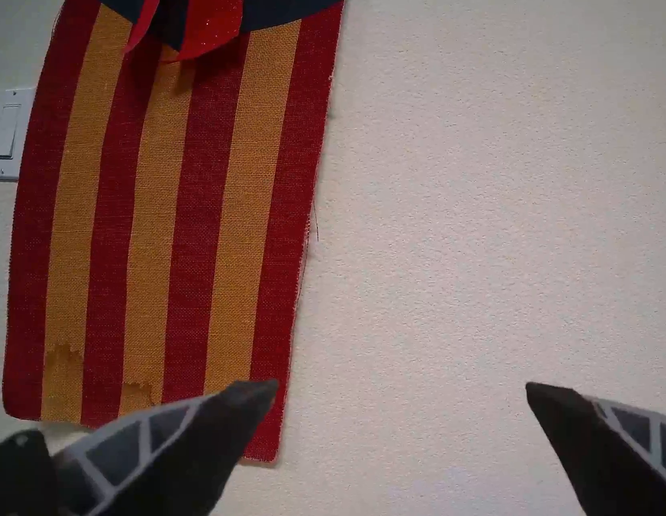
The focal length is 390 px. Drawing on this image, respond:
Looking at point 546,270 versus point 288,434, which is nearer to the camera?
point 546,270

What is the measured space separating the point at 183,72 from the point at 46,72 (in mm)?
176

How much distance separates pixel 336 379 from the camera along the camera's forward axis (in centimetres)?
44.0

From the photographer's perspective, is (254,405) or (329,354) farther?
(329,354)

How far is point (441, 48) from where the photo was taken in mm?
410

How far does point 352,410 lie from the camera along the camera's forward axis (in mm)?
440

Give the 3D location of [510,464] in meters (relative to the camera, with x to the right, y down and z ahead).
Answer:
(0.213, 0.254, 0.427)

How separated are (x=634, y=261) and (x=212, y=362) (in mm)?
507

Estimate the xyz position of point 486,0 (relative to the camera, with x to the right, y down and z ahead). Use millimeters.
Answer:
(163, -291, 402)

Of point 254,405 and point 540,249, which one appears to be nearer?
point 254,405

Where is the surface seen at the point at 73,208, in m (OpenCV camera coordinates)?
(-0.292, -0.057, 0.444)

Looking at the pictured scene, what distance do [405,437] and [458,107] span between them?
0.380 metres

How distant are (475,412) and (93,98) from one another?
22.23 inches

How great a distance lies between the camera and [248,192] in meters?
0.429

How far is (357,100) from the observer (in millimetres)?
422

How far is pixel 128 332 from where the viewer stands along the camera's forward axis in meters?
0.451

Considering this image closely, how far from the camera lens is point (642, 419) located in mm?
67

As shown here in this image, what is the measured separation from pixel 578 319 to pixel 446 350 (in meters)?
0.163

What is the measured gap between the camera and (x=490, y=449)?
16.85 inches

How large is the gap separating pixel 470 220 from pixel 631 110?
23.8 centimetres

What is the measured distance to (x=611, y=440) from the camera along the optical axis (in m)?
0.065
